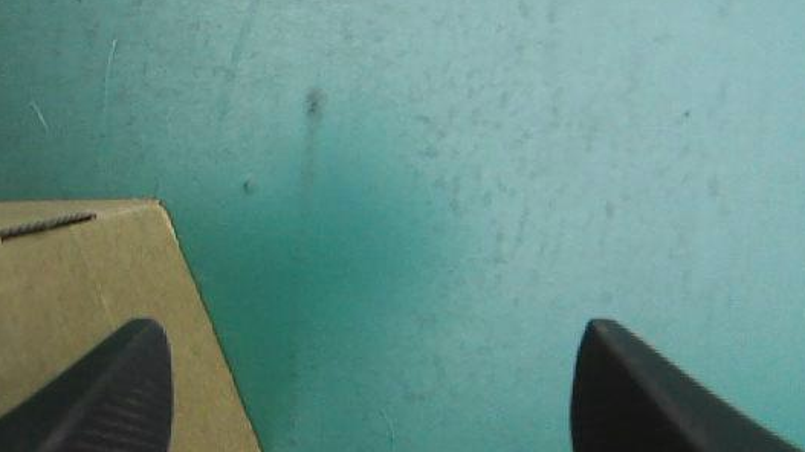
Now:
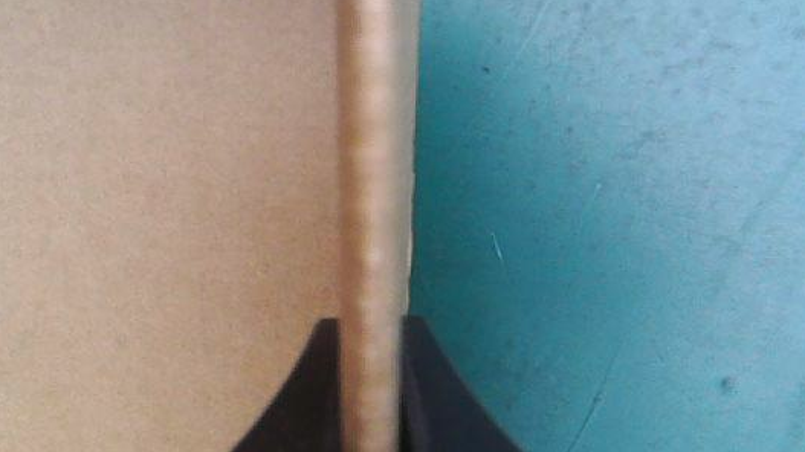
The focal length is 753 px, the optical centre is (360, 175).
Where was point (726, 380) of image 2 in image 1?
[247, 183]
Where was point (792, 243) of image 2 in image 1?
[269, 62]
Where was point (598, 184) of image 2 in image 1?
[113, 42]
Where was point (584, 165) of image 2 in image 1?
[99, 28]
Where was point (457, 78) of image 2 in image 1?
out of view
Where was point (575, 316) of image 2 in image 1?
[118, 160]
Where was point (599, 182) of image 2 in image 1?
[114, 40]
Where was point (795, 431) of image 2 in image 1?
[304, 211]
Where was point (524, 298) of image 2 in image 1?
[72, 155]
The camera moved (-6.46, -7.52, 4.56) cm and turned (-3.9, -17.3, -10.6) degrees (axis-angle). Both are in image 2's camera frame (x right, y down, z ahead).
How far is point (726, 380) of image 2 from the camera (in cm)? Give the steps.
Same point in image 1: (247, 183)
Lens distortion: small
Without the rotation = (247, 183) rotated by (3.9, 17.3, 10.6) degrees = (480, 132)
Parallax in y = 132 − 380 = -248 px
Pixels from centre = 132 − 175 = -43 px
Depth = (focal length × move down − pixels from centre × move ahead) ÷ parallax = (753 × (-7.52) − (-43) × 4.56) ÷ (-248) = (-5662.56 − (-196.08)) ÷ (-248) = -5466.48 ÷ (-248) = 22.0 cm
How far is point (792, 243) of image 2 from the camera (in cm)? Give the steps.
Same point in image 1: (269, 62)
Lens distortion: small
Without the rotation = (269, 62) rotated by (3.9, 17.3, 10.6) degrees = (526, 13)
Parallax in x = 526 − 792 = -266 px
Pixels from centre = 526 − 360 = 166 px
Depth = (focal length × move right − pixels from centre × move ahead) ÷ parallax = (753 × (-6.46) − 166 × 4.56) ÷ (-266) = (-4864.38 − 756.96) ÷ (-266) = -5621.34 ÷ (-266) = 21.1 cm
